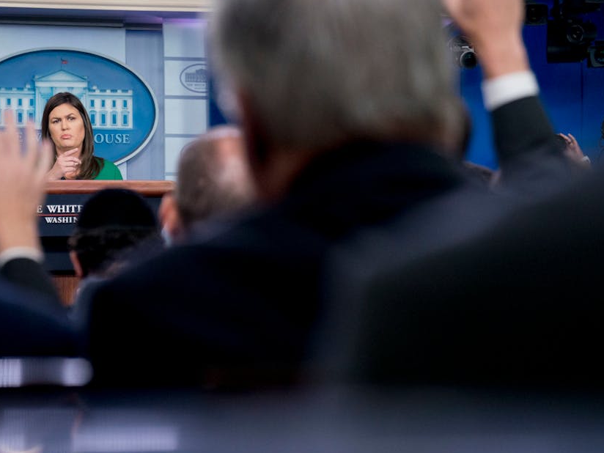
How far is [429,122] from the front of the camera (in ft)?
3.27

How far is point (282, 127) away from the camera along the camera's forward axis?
962 millimetres

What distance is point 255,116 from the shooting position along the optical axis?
1.00 meters

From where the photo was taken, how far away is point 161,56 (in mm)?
8161

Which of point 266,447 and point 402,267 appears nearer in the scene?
point 266,447

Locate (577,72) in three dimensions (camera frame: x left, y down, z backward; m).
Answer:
(-2.48, -1.38, -8.89)

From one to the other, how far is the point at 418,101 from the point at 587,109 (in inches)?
329

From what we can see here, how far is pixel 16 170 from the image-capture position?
139 centimetres

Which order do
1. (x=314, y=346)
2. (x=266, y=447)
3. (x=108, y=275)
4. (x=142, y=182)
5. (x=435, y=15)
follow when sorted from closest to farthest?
1. (x=266, y=447)
2. (x=314, y=346)
3. (x=435, y=15)
4. (x=108, y=275)
5. (x=142, y=182)

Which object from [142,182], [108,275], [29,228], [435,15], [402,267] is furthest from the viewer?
[142,182]

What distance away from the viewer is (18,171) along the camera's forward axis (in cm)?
139

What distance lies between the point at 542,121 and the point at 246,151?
0.37 m

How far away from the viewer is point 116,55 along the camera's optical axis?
803 cm

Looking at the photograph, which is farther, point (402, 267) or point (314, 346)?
point (314, 346)

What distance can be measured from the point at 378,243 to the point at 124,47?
779 centimetres

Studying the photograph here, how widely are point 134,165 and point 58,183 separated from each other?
447 cm

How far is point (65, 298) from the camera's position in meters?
3.25

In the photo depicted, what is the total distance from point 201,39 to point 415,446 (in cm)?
811

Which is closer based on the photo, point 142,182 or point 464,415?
point 464,415

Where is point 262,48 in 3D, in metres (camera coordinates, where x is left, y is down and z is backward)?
(0.04, -0.17, -0.98)

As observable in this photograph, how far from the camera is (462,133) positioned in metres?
1.40

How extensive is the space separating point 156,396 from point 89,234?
1.43m

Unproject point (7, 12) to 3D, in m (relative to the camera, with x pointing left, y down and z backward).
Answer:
(2.27, -1.65, -7.81)
